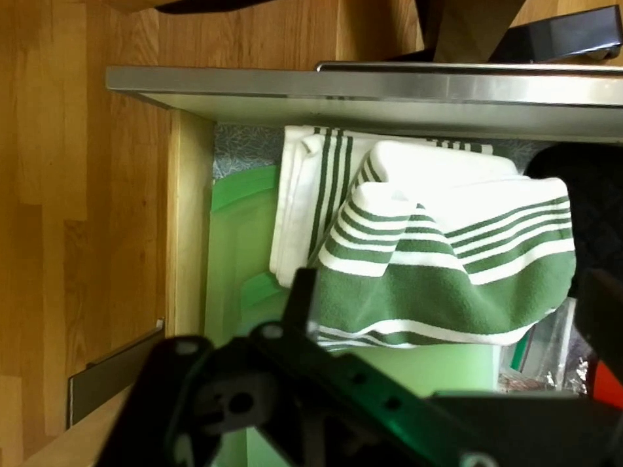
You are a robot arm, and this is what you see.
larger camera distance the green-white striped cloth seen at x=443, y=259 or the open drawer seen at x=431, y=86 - the green-white striped cloth
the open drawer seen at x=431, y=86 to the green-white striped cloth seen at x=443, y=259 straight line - 15.3 centimetres
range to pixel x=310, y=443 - 9.8 centimetres
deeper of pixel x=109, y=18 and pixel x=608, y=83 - pixel x=109, y=18
